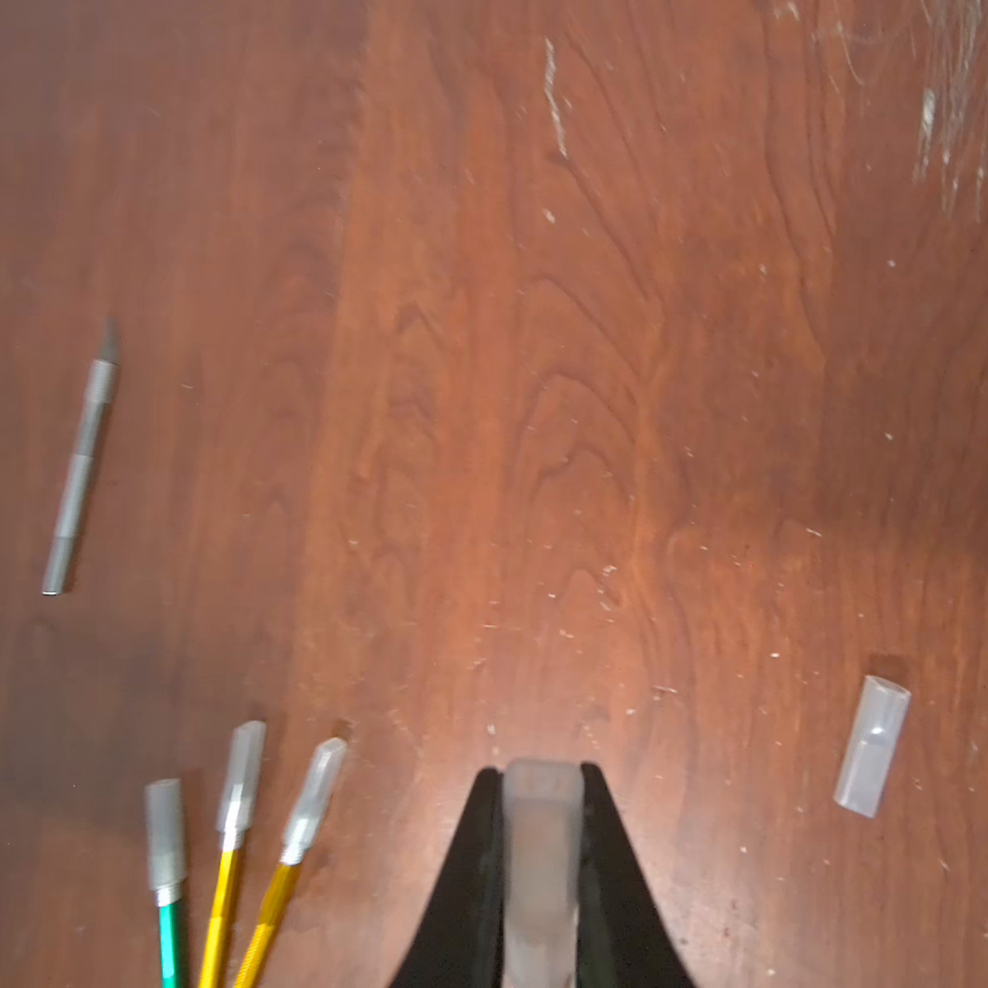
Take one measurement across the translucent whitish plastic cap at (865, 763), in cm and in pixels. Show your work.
Physical span ≈ 4.3 cm
Edges: (852, 810), (889, 681)
Apparent span = √((889 - 852)² + (810 - 681)²) = 134 px
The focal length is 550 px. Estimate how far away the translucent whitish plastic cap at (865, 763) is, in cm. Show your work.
Depth = focal length · physical span / apparent span = 550 · 4.3 / 134 = 17.6 cm
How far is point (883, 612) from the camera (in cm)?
19.1
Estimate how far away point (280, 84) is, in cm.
28.3
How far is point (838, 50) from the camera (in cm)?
21.3
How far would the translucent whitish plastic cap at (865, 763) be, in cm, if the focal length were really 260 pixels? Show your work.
Depth = focal length · physical span / apparent span = 260 · 4.3 / 134 = 8.3 cm
